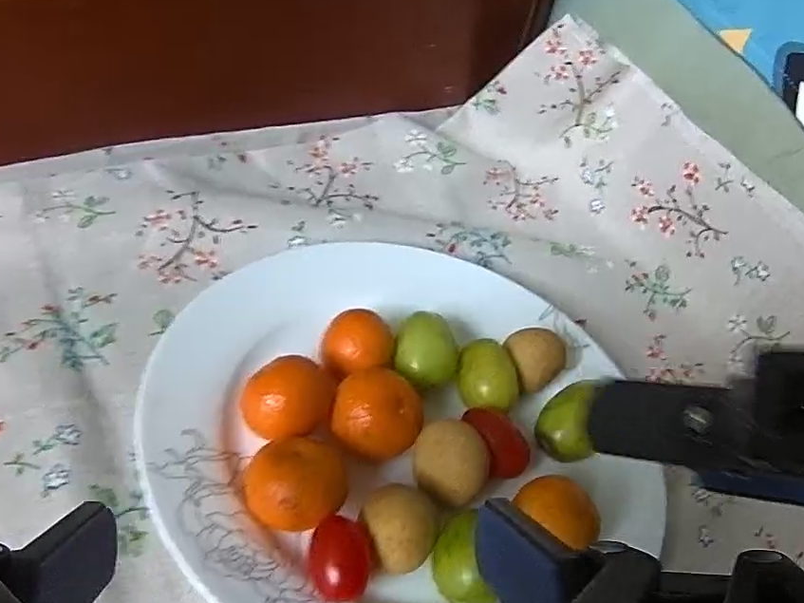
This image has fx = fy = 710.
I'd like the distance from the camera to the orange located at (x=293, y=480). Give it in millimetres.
222 millimetres, roughly.

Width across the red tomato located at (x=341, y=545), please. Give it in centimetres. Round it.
I'd put it at 2 centimetres.

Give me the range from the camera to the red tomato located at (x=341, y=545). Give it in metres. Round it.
Estimated at 0.21 metres.

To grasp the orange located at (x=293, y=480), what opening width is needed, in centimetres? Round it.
My estimate is 3 centimetres.

